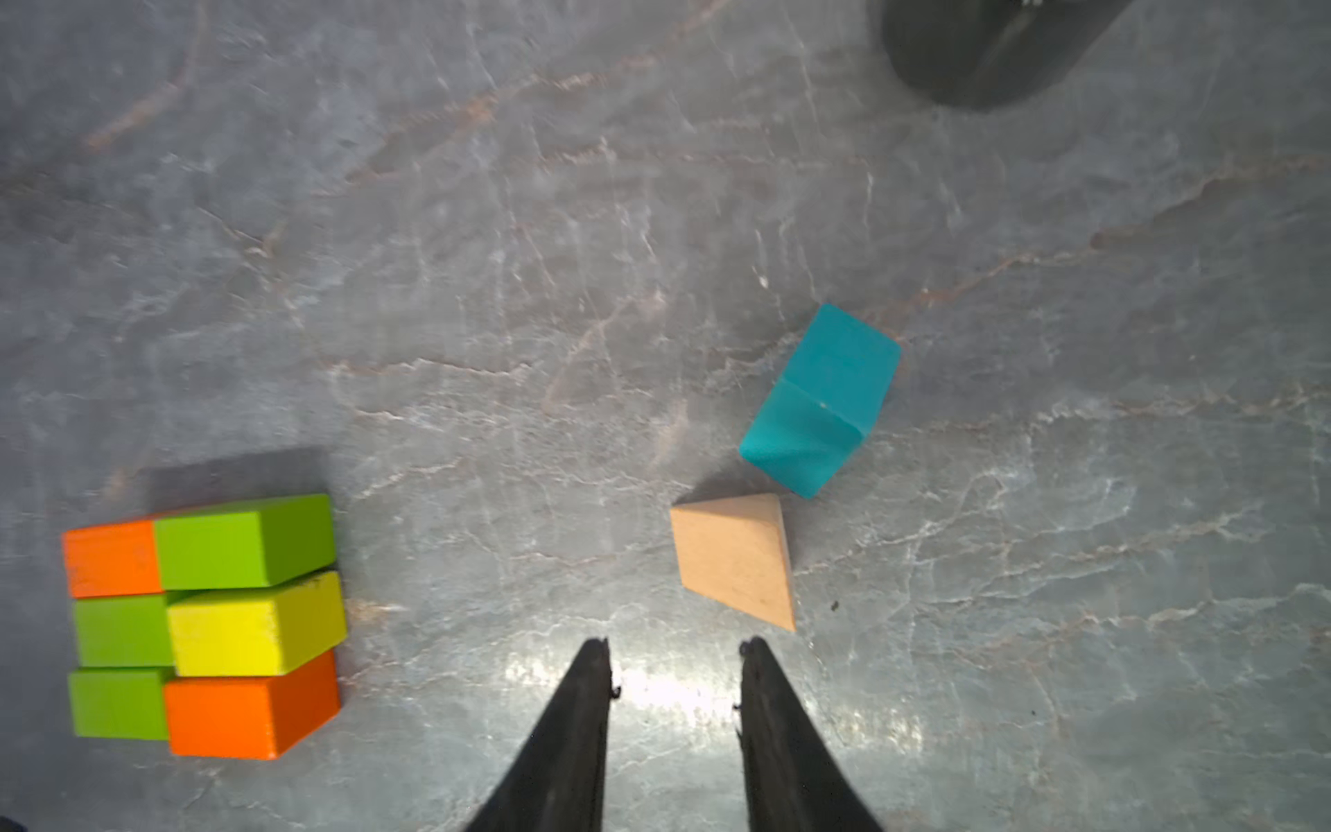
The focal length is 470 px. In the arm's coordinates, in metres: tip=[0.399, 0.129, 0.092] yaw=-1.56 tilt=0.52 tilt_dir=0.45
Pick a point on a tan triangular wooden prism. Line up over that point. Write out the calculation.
Tan triangular wooden prism: at (732, 552)
Spot straight below the gripper: (715, 566)
Offset right in the picture ≈ 0.006 m
Offset up in the picture ≈ 0.006 m
Picture right, in the arm's axes = (cos(yaw), sin(yaw)) = (cos(-1.56), sin(-1.56)) = (0.011, -1.000)
Picture up, in the arm's axes = (-sin(yaw), cos(yaw)) = (1.000, 0.011)
Move = offset right · picture right + offset up · picture up = 0.006 · (0.011, -1.000) + 0.006 · (1.000, 0.011) = (0.006, -0.006) m
Target = tip + move = (0.399, 0.129) + (0.006, -0.006) = (0.405, 0.123) m
Length of the move = √(0.006² + (-0.006)²) = 0.008 m
Lined up before the move (within 0.02 m)? 0.008 < 0.02, so yes
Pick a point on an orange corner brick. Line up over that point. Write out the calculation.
Orange corner brick: at (242, 717)
Spot straight below the gripper: (715, 566)
Offset right in the picture ≈ -0.193 m
Offset up in the picture ≈ -0.070 m
Picture right, in the arm's axes = (cos(yaw), sin(yaw)) = (cos(-1.56), sin(-1.56)) = (0.011, -1.000)
Picture up, in the arm's axes = (-sin(yaw), cos(yaw)) = (1.000, 0.011)
Move = offset right · picture right + offset up · picture up = -0.193 · (0.011, -1.000) + (-0.070) · (1.000, 0.011) = (-0.072, 0.192) m
Target = tip + move = (0.399, 0.129) + (-0.072, 0.192) = (0.327, 0.321) m
Length of the move = √((-0.072)² + 0.192²) = 0.205 m
Lined up before the move (within 0.02 m)? 0.205 ≥ 0.02, so no
